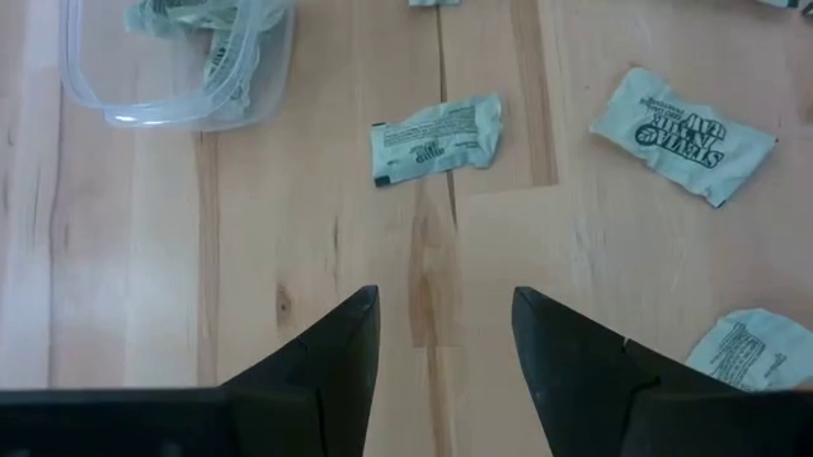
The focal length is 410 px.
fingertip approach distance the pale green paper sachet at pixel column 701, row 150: 6.1 centimeters
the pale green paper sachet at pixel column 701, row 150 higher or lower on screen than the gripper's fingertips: Higher
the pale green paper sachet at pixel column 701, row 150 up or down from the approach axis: Up
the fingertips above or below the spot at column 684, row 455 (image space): Above
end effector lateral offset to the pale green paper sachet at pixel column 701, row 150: Right by 10.1 centimeters
